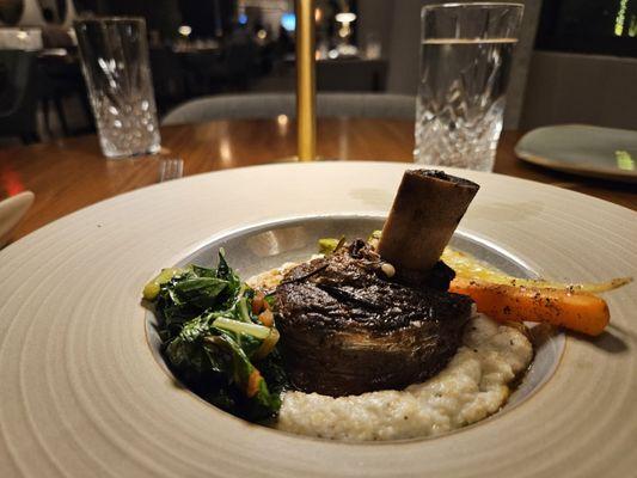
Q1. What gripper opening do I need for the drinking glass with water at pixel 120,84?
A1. 63 millimetres.

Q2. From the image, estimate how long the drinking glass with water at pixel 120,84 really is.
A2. 141 millimetres.

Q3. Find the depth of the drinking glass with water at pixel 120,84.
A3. 663 millimetres.

